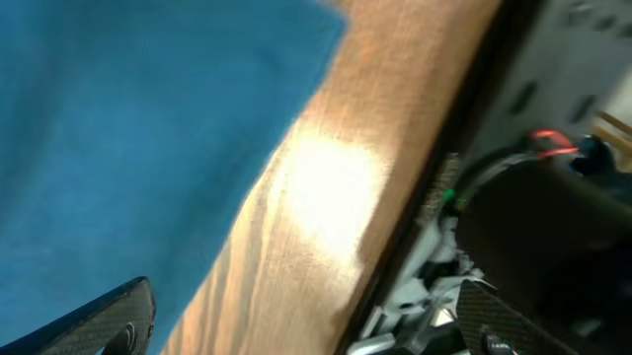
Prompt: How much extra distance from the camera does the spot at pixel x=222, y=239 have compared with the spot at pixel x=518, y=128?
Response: 0.025 m

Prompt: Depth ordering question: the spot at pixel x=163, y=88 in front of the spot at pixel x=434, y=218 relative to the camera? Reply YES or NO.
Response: YES

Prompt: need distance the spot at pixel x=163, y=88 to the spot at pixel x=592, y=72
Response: 0.190 m

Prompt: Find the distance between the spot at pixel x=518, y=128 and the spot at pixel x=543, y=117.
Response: 0.014 m

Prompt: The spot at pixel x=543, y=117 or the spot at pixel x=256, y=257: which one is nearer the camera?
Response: The spot at pixel x=543, y=117

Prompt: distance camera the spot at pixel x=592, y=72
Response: 0.147 m

